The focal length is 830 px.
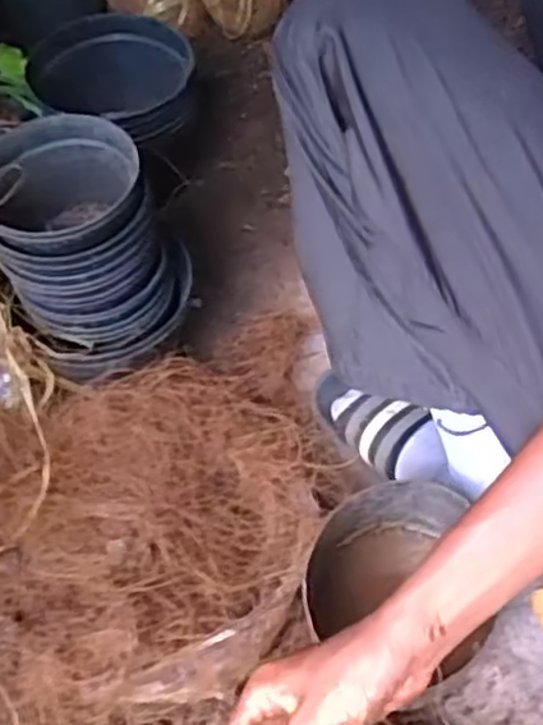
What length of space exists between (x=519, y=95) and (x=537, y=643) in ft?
1.612

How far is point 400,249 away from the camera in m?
0.488

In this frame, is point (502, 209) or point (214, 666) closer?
point (502, 209)

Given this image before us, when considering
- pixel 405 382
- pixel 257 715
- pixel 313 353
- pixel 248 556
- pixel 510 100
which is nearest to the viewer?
pixel 510 100

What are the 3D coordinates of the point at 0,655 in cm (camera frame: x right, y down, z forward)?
(-20.5, 22.2, 68.8)

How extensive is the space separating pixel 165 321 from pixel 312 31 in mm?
355

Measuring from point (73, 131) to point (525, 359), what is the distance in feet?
1.396

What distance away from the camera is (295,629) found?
737mm

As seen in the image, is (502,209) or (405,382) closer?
(502,209)

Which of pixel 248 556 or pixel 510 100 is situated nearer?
pixel 510 100

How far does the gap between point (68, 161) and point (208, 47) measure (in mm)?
466

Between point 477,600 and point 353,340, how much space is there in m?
0.235

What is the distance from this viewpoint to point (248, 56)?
3.661 ft

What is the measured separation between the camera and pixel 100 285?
2.290ft

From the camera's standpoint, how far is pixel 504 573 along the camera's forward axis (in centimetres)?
46.6

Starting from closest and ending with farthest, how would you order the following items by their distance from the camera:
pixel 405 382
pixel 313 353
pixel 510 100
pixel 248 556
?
pixel 510 100, pixel 405 382, pixel 248 556, pixel 313 353

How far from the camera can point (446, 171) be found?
463 mm

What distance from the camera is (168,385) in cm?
78.9

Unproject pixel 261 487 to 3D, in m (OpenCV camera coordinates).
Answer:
(-0.006, 0.106, 0.744)

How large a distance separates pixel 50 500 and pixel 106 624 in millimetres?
129

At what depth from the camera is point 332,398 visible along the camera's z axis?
2.787 feet

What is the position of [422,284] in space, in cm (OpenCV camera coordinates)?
(9.2, -4.8, 49.2)

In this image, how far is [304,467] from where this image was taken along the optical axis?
2.476 ft
